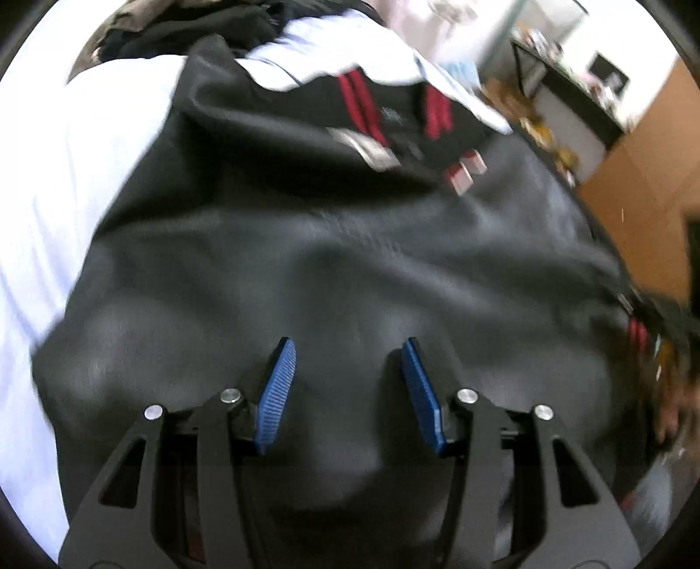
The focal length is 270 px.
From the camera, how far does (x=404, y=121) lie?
296 mm

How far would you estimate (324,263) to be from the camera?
157mm

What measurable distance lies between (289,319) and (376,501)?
102mm

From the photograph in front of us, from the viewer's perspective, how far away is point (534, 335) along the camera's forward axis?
0.15 m

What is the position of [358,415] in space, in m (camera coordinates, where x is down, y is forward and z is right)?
(0.063, 0.117, 0.005)

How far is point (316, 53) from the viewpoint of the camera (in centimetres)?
37.0

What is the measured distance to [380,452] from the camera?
0.352 feet

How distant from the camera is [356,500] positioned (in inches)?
3.61

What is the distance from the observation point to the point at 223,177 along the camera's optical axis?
15.3cm

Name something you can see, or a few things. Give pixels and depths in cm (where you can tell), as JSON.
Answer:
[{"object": "desk", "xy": [568, 101]}, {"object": "black varsity jacket", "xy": [341, 262], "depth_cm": 15.9}, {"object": "wooden cabinet", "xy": [647, 184]}, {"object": "pale blue bedsheet", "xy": [52, 174]}]

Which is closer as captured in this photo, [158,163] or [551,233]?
[158,163]

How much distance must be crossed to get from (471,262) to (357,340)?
0.329 feet

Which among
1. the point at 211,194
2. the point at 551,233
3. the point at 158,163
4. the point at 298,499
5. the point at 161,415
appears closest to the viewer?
the point at 161,415

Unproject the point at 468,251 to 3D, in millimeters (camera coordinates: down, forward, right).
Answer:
(-22, 179, 87)

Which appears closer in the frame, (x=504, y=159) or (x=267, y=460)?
(x=267, y=460)

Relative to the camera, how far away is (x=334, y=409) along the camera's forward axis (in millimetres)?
117

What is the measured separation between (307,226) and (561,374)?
199 mm

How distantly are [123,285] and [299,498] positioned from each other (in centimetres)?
14.4
